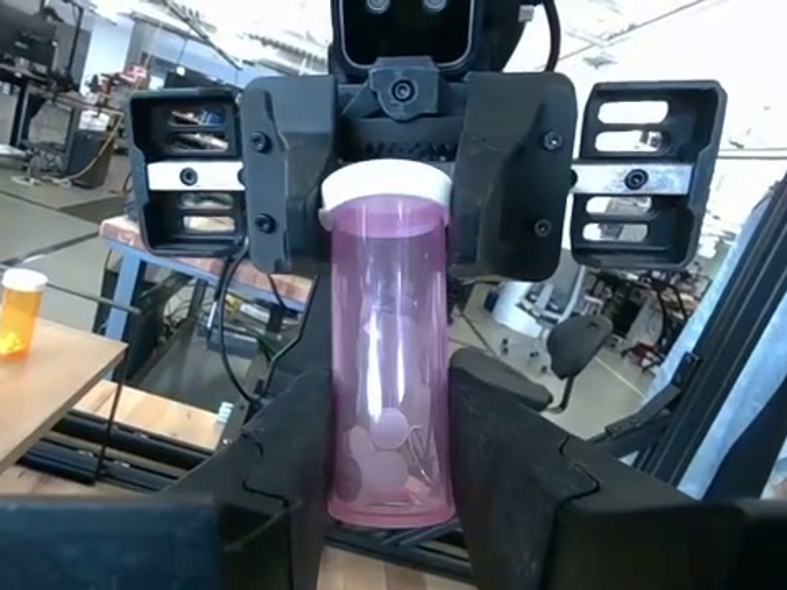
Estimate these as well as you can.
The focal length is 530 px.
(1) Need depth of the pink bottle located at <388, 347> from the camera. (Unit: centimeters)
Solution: 9.8 centimeters
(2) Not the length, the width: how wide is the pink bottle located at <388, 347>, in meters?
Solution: 0.022 meters
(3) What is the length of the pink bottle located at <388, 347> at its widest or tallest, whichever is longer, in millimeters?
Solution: 68 millimeters
